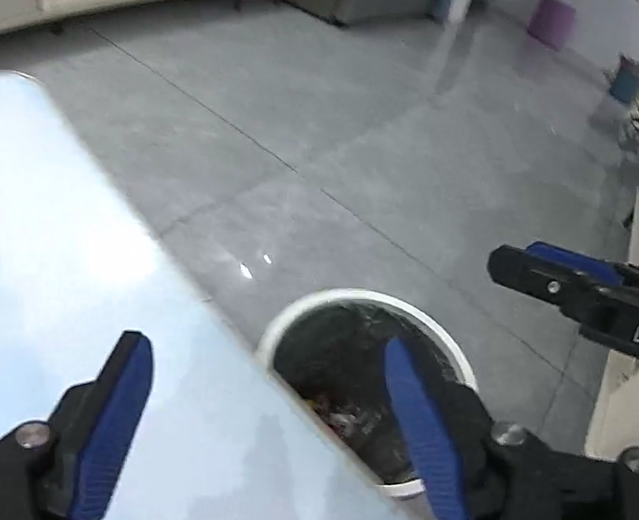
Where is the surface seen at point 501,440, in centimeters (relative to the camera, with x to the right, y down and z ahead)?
(3.3, 3.3, 7.9)

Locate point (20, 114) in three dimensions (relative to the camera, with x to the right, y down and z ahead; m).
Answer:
(-0.238, -0.113, 0.321)

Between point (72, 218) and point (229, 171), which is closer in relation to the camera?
point (72, 218)

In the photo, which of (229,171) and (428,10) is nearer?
(229,171)

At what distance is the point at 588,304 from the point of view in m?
0.162

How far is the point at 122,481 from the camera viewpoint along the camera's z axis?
0.184 meters

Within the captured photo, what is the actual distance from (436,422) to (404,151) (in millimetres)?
1329

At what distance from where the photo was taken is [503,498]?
7.0 centimetres

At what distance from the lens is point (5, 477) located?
60mm

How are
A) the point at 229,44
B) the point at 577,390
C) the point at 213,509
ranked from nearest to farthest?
the point at 213,509 → the point at 577,390 → the point at 229,44

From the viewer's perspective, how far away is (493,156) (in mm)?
1509

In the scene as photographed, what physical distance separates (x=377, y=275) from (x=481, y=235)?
0.365 m

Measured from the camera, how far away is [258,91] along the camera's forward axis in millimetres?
1372

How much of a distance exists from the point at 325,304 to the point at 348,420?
19.7 cm

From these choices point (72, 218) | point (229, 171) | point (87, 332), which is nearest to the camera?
point (87, 332)

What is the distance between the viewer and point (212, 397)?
22.6 cm

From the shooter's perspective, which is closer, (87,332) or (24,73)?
(87,332)

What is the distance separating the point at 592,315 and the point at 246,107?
49.28 inches

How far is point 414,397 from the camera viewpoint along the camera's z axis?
0.103 m

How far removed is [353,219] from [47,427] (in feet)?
3.344

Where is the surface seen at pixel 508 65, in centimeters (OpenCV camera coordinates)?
(105.2, -101.9, 234.2)

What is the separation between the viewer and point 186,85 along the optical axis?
50.88 inches

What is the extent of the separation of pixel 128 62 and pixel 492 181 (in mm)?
1166
